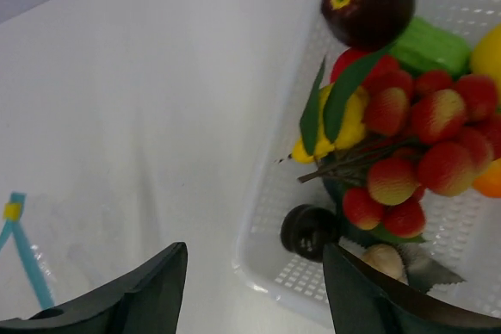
How far ahead of your fingertips is the white basket at <476, 233>, counting only the way the gripper faces? Tell me briefly. -> The white basket at <476, 233> is 4.8 inches ahead.
Checking: how far is the dark maroon toy fruit at <366, 22> from my camera right now? Tell me briefly. -> 11.3 inches.
How far laterally do the gripper fingers have to travel to be aligned with the dark maroon toy fruit at <366, 22>? Tell me briefly. -> From here, 3.8 inches right.
Which side would I find the white basket at <476, 233> on relative to my fingers, left or right? Tell me briefly. -> Right, I think.
